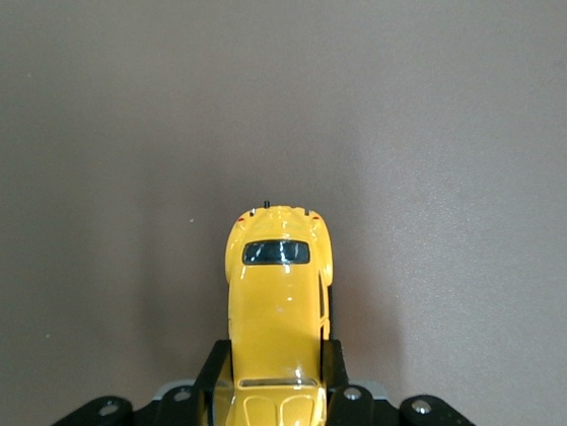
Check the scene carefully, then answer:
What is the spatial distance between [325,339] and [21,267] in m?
0.16

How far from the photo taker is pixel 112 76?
0.677ft

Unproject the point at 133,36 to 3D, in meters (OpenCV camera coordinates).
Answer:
(-0.078, -0.092, 0.206)

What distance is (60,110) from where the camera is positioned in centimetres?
20.9

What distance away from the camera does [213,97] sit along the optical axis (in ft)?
0.65

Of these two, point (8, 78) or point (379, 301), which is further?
point (8, 78)

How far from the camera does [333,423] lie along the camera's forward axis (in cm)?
9.7

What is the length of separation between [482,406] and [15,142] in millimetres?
262

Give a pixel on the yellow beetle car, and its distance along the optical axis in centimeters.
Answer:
[278, 321], 14.3 centimeters

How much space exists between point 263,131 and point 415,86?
0.07 meters

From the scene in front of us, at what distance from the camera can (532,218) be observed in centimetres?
17.0

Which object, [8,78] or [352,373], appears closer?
[352,373]

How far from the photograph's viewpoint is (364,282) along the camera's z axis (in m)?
0.18

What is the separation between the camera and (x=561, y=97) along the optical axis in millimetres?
172

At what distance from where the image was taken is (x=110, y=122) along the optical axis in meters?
0.20

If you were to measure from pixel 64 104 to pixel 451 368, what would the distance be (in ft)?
0.76

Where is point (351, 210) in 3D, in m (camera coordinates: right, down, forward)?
(0.032, -0.001, 0.183)

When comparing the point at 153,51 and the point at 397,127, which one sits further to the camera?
the point at 153,51
